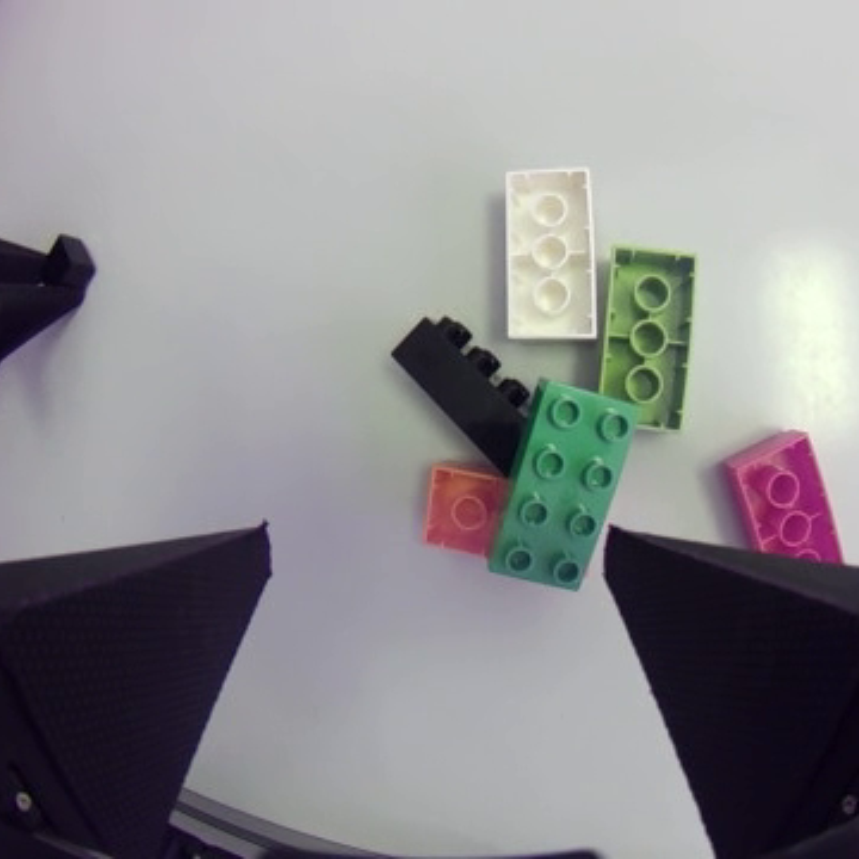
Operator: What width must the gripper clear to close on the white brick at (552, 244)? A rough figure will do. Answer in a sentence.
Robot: It measures about 32 mm.
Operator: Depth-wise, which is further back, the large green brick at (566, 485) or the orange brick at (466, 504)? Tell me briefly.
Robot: Looks like the orange brick.
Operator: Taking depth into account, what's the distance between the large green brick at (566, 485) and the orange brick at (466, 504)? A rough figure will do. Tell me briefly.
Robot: About 48 mm.
